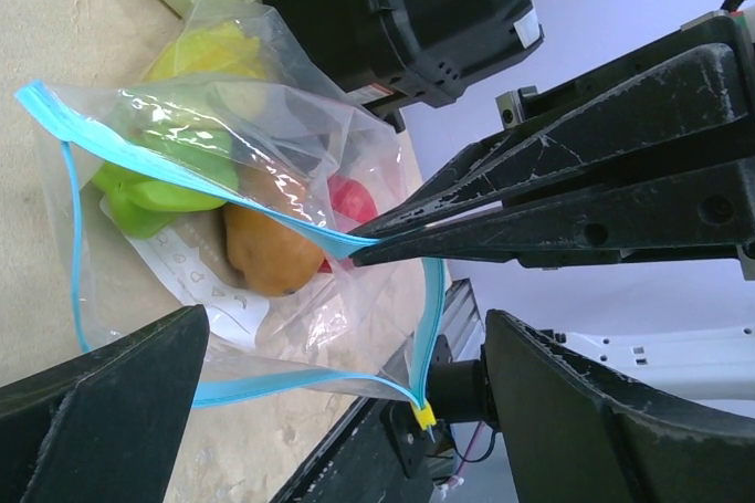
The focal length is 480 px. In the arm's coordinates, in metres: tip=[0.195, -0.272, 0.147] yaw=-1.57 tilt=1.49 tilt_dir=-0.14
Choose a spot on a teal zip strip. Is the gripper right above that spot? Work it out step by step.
Teal zip strip: pixel (73, 127)
Where the gripper would land: (76, 382)
Gap right in the picture ≈ -0.080 m
Gap up in the picture ≈ 0.028 m
Picture right, in the arm's axes = (cos(yaw), sin(yaw)) = (cos(-1.57), sin(-1.57)) = (0.001, -1.000)
Picture up, in the arm's axes = (-sin(yaw), cos(yaw)) = (1.000, 0.001)
Move = gap right × picture right + gap up × picture up = -0.080 × (0.001, -1.000) + 0.028 × (1.000, 0.001) = (0.028, 0.080) m
New position = tip + move = (0.195, -0.272) + (0.028, 0.080) = (0.223, -0.192) m
Distance to move = √(0.028² + 0.080²) = 0.085 m
Lined up (within 0.02 m)? 0.085 ≥ 0.02, so no
